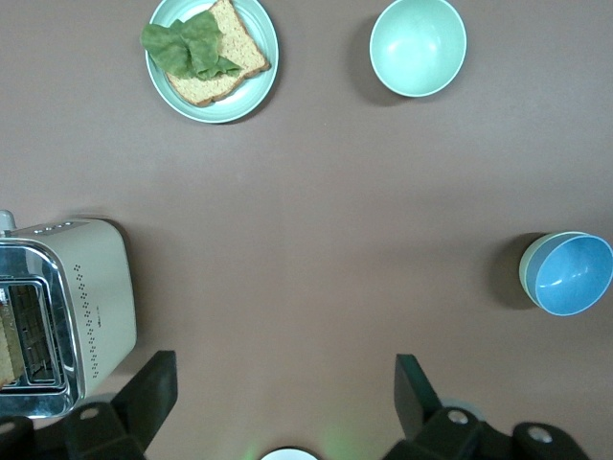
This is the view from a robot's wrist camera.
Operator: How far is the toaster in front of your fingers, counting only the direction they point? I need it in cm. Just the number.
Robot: 30.4
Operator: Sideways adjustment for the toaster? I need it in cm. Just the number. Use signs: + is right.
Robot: -30.0
